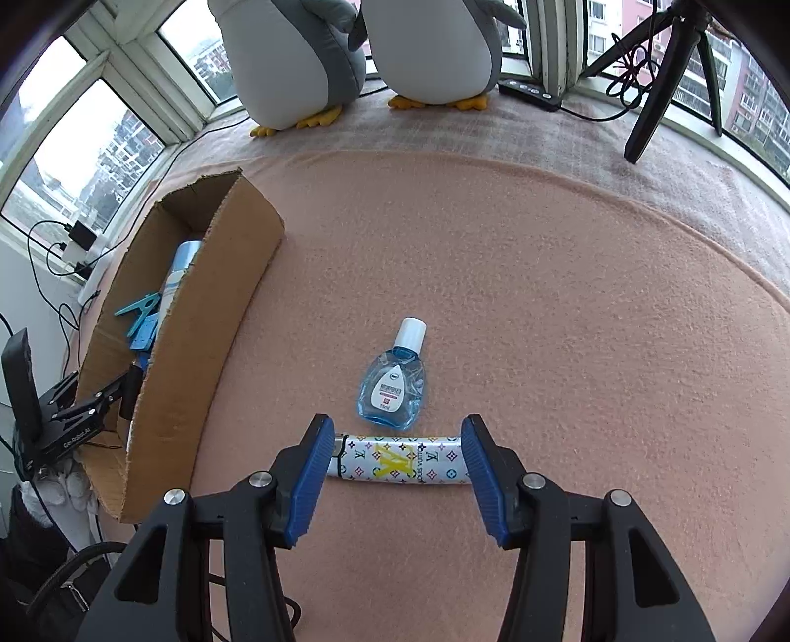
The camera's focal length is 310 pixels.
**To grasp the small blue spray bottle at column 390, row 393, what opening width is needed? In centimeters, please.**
2.6 centimeters

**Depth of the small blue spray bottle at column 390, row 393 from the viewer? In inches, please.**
5.5 inches

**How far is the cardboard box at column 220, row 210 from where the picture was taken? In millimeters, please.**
152 millimeters

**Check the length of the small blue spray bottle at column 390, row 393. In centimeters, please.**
5.5 centimeters

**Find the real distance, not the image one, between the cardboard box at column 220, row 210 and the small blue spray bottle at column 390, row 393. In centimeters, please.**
14.8 centimeters

